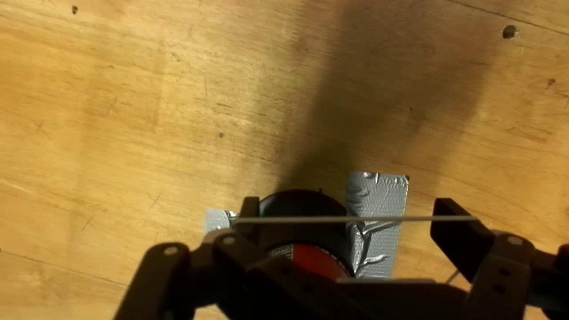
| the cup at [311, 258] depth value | 20 cm |
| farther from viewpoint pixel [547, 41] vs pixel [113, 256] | pixel [113, 256] |
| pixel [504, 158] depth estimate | 26 cm |
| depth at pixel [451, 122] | 25 cm |
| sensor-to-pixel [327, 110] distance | 26 cm |
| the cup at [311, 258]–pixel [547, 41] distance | 23 cm |
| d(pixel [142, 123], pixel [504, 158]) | 29 cm |
